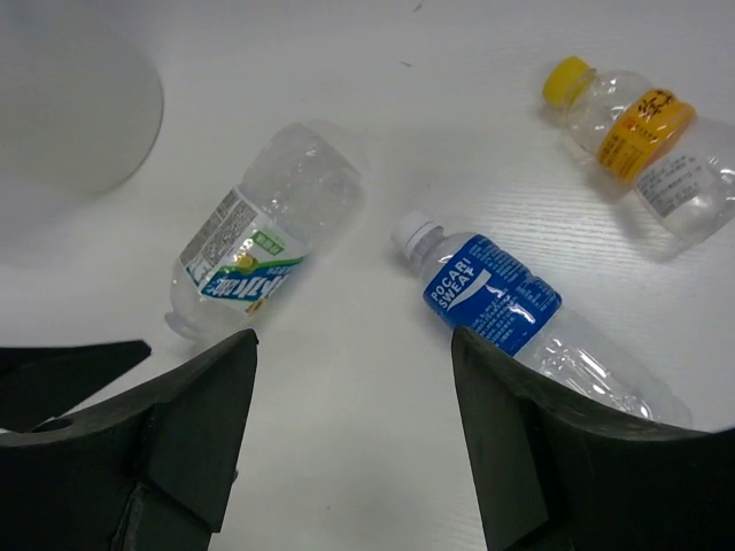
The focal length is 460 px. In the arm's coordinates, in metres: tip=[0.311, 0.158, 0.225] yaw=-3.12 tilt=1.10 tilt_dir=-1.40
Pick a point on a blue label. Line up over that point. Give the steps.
Blue label: pixel (484, 292)
Spot straight below the gripper: (438, 356)
Gap right in the picture ≈ 0.038 m
Gap up in the picture ≈ 0.035 m
Picture right, in the arm's axes = (cos(yaw), sin(yaw)) = (cos(-3.12), sin(-3.12)) = (-1.000, -0.022)
Picture up, in the arm's axes = (-sin(yaw), cos(yaw)) = (0.022, -1.000)
Move = gap right × picture right + gap up × picture up = 0.038 × (-1.000, -0.022) + 0.035 × (0.022, -1.000) = (-0.037, -0.036) m
Target = tip + move = (0.311, 0.158) + (-0.037, -0.036) = (0.274, 0.122) m
Length of the move = √((-0.037)² + (-0.036)²) = 0.052 m
Lined up already (within 0.02 m)? 0.052 ≥ 0.02, so no
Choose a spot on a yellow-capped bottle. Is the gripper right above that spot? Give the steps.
Yellow-capped bottle: pixel (639, 131)
Spot straight below the gripper: (438, 356)
Gap right in the picture ≈ 0.134 m
Gap up in the picture ≈ 0.126 m
Picture right, in the arm's axes = (cos(yaw), sin(yaw)) = (cos(-3.12), sin(-3.12)) = (-1.000, -0.022)
Picture up, in the arm's axes = (-sin(yaw), cos(yaw)) = (0.022, -1.000)
Move = gap right × picture right + gap up × picture up = 0.134 × (-1.000, -0.022) + 0.126 × (0.022, -1.000) = (-0.131, -0.129) m
Target = tip + move = (0.311, 0.158) + (-0.131, -0.129) = (0.180, 0.029) m
Length of the move = √((-0.131)² + (-0.129)²) = 0.184 m
Lined up (within 0.02 m)? 0.184 ≥ 0.02, so no
